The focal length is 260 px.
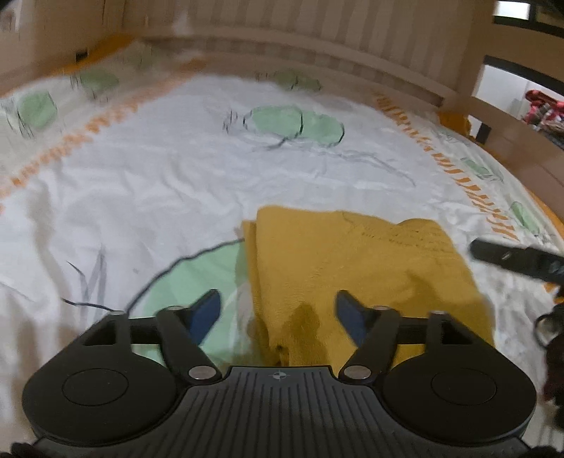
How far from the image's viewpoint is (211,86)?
0.716 meters

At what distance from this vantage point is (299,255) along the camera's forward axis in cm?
20.0

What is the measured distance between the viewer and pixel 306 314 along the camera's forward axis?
0.159 metres

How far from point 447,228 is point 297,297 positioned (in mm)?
285

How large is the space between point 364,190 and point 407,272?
19.4 cm

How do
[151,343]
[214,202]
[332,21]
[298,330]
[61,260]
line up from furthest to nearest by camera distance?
1. [332,21]
2. [214,202]
3. [61,260]
4. [298,330]
5. [151,343]

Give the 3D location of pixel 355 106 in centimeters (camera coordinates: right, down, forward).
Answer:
(28.0, -47.2, 84.4)

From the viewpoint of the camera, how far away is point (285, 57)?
1.045 metres

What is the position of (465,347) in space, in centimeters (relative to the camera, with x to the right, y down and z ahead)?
(5.8, 3.5, 6.1)

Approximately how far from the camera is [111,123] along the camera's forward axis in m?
0.421

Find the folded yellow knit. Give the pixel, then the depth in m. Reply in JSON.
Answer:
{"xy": [352, 267], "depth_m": 0.198}

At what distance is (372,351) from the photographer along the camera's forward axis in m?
0.070

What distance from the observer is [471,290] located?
194 millimetres

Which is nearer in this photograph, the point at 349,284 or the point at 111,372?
the point at 111,372

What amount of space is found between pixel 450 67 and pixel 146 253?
1.617m

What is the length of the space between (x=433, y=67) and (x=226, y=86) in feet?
3.657

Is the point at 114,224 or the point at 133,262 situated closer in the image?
the point at 133,262

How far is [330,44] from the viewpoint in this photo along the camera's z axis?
0.973 meters
